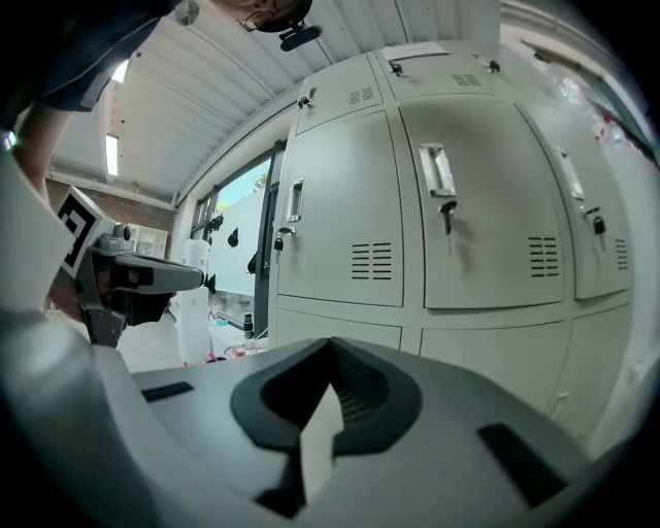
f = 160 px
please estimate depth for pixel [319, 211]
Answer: 30.9 cm
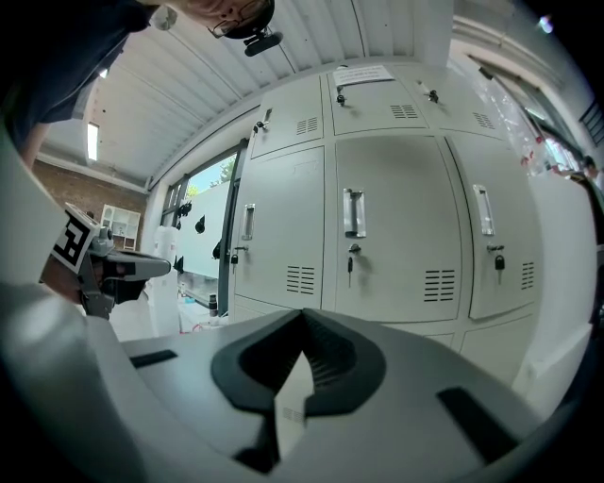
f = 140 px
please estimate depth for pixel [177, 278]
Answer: 192.2 cm
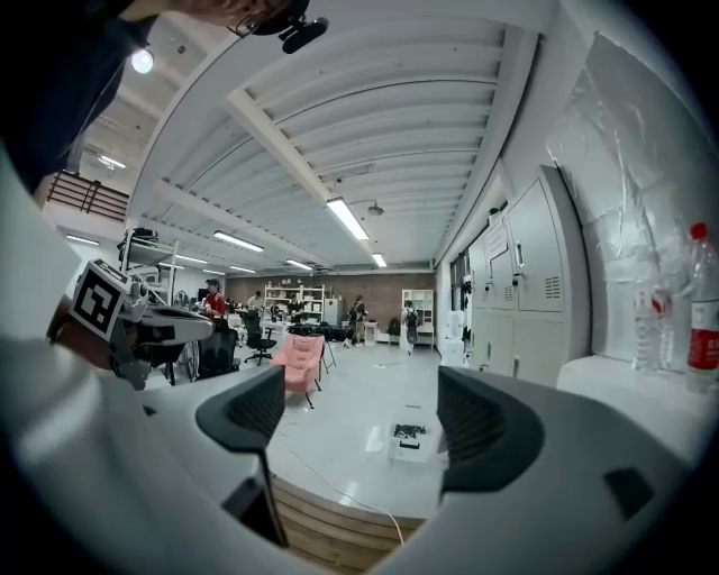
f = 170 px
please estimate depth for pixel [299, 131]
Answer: 116.0 cm
